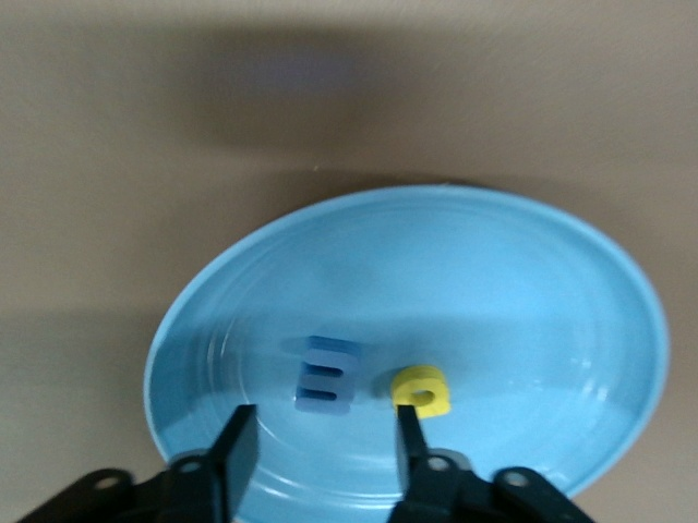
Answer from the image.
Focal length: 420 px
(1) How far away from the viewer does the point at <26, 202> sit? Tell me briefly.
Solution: Close to 13.7 cm.
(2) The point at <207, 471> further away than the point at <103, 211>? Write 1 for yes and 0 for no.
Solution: 0
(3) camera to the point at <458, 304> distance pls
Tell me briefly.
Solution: About 16.3 cm.
